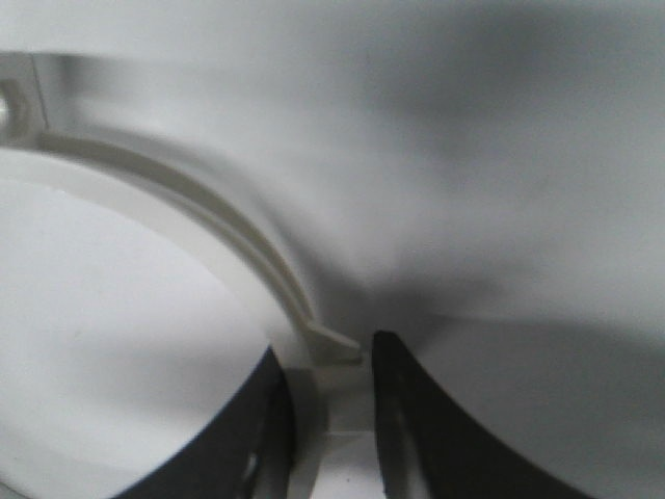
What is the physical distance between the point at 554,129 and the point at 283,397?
0.255 feet

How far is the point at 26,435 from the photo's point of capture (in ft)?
0.450

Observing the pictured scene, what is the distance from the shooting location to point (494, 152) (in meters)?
0.111

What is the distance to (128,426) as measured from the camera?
0.440ft

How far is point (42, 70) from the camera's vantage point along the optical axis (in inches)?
4.13

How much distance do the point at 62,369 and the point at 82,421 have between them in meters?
0.016

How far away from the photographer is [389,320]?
121 mm

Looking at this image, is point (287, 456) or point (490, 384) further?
point (490, 384)

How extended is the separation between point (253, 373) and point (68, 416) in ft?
0.226

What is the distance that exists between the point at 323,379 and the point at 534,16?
8.4 centimetres

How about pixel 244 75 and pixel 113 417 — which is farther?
pixel 113 417

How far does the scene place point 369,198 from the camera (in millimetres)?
113

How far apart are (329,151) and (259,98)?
18 mm

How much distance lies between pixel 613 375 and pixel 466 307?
0.040m

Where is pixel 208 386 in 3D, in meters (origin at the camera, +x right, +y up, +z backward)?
(-0.030, -0.037, -0.129)

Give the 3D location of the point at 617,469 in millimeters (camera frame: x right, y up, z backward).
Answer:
(73, -58, -130)

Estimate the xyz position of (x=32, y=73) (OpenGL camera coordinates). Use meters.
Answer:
(-0.058, 0.032, -0.101)

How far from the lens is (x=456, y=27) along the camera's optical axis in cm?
10.4

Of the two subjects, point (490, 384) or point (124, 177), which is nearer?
point (124, 177)

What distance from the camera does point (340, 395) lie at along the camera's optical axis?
0.356 feet

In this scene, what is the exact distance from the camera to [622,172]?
110mm
